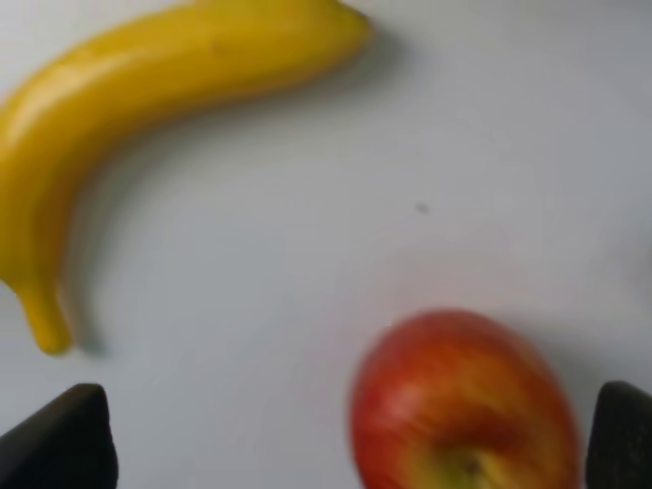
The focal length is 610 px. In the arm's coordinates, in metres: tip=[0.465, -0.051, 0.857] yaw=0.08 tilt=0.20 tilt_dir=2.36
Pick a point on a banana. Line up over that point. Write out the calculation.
Banana: pixel (179, 60)
Going straight down, the gripper lands at: (377, 241)
Gap right in the picture ≈ -0.068 m
Gap up in the picture ≈ 0.071 m
Picture right, in the arm's axes = (cos(yaw), sin(yaw)) = (cos(0.08), sin(0.08)) = (0.997, 0.080)
Picture up, in the arm's axes = (-sin(yaw), cos(yaw)) = (-0.080, 0.997)
Move = gap right × picture right + gap up × picture up = -0.068 × (0.997, 0.080) + 0.071 × (-0.080, 0.997) = (-0.073, 0.065) m
New position = tip + move = (0.465, -0.051) + (-0.073, 0.065) = (0.392, 0.014) m
Distance to move = √((-0.073)² + 0.065²) = 0.098 m
Lined up before moving (within 0.02 m)? 0.098 ≥ 0.02, so no
